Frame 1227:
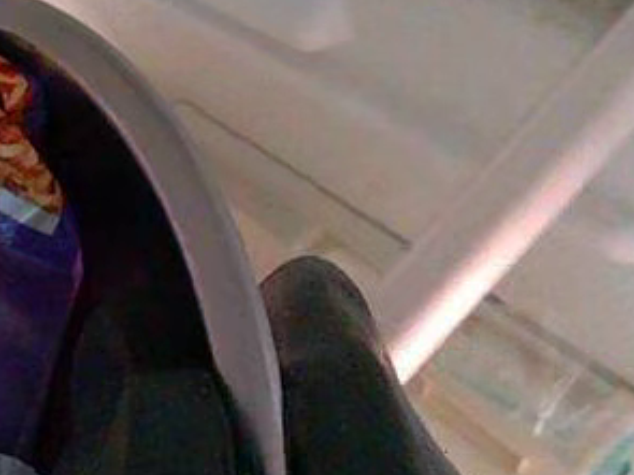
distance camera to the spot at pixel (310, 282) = 9 centimeters.
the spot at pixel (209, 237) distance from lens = 9 centimeters.
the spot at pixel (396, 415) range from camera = 7 centimeters.
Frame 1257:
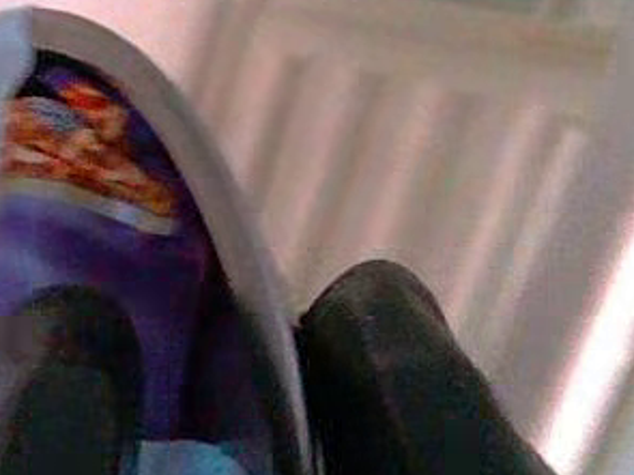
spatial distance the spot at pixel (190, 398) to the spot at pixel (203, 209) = 2 centimeters.
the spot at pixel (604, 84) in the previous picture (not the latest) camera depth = 13 centimeters.
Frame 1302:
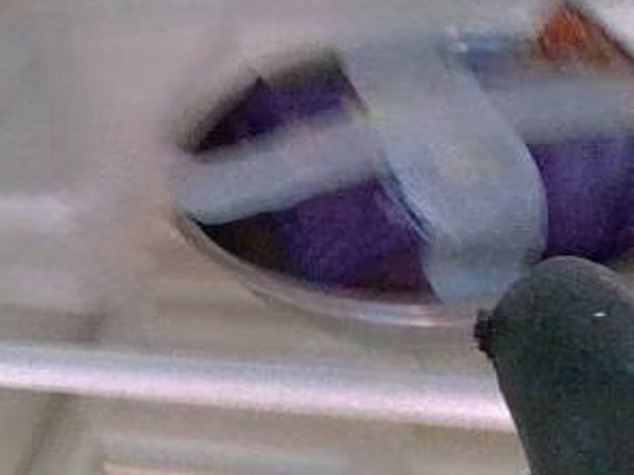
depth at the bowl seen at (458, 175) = 24 centimeters.
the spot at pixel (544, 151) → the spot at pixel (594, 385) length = 17 centimeters.
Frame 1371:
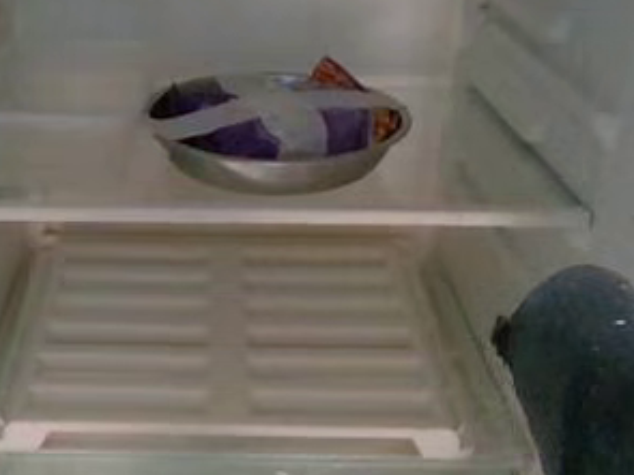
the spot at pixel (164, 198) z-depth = 49 centimeters.
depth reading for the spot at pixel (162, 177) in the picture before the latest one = 27 centimeters.
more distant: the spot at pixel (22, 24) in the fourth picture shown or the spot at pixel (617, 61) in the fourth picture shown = The spot at pixel (22, 24) in the fourth picture shown.
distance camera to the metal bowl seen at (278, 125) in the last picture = 52 centimeters.
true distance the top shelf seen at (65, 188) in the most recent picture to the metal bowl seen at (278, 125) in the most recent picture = 13 centimeters.
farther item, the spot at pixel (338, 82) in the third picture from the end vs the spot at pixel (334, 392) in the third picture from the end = The spot at pixel (338, 82) in the third picture from the end.
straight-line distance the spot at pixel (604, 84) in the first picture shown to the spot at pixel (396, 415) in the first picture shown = 8 centimeters.
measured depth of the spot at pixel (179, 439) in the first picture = 6 centimeters.
